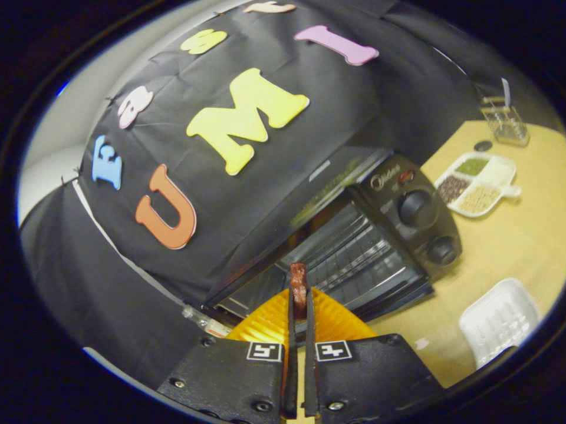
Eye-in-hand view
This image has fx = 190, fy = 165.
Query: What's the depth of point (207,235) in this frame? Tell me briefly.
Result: Measured from the camera, point (207,235) is 24.9 inches away.
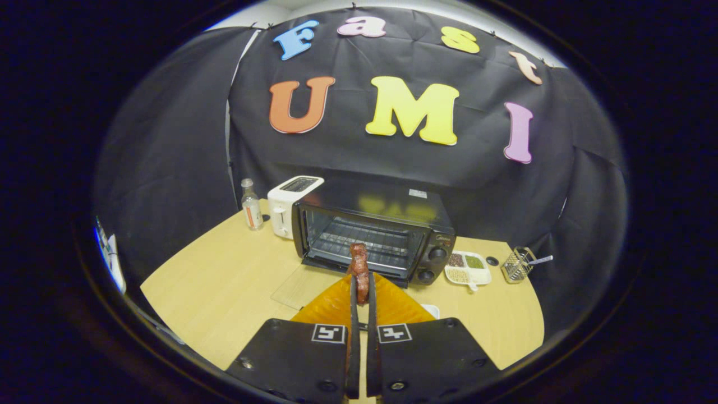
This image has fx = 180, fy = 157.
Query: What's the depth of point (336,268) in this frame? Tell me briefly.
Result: Measured from the camera, point (336,268) is 15.9 inches away.
